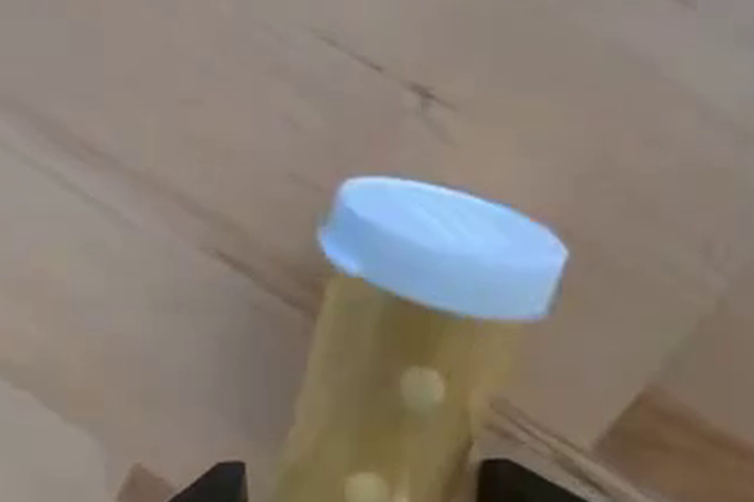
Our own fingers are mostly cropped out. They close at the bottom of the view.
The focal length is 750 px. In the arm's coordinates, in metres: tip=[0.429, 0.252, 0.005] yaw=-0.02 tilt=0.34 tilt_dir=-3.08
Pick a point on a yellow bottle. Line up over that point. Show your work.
Yellow bottle: at (403, 417)
Spot straight below the gripper: (375, 489)
Gap right in the picture ≈ 0.005 m
Gap up in the picture ≈ 0.016 m
Picture right, in the arm's axes = (cos(yaw), sin(yaw)) = (cos(-0.02), sin(-0.02)) = (1.000, -0.020)
Picture up, in the arm's axes = (-sin(yaw), cos(yaw)) = (0.020, 1.000)
Move = gap right × picture right + gap up × picture up = 0.005 × (1.000, -0.020) + 0.016 × (0.020, 1.000) = (0.005, 0.016) m
Goal = tip + move = (0.429, 0.252) + (0.005, 0.016) = (0.434, 0.268) m
Length of the move = √(0.005² + 0.016²) = 0.017 m
Lined up before the move (within 0.02 m)? 0.017 < 0.02, so yes
